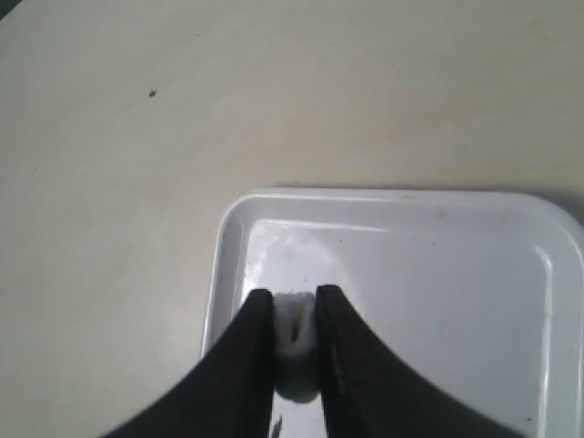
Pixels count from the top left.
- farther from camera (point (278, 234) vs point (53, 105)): point (53, 105)
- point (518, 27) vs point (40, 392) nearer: point (518, 27)
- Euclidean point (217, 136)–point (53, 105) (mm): 242
